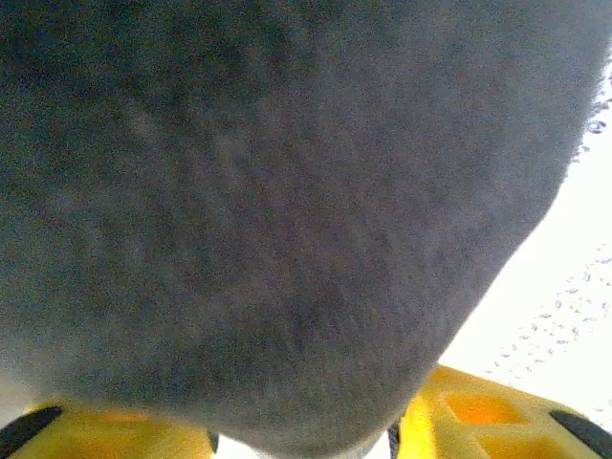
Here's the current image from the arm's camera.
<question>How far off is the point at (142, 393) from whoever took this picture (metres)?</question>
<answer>About 0.067m from the camera.</answer>
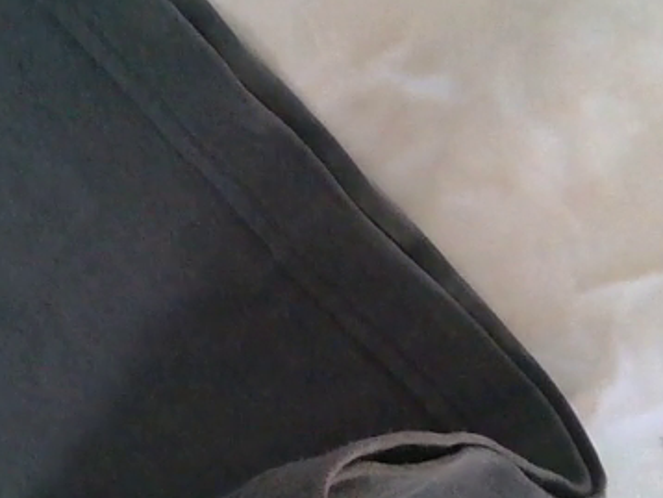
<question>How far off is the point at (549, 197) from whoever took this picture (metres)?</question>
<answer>About 0.154m from the camera.</answer>
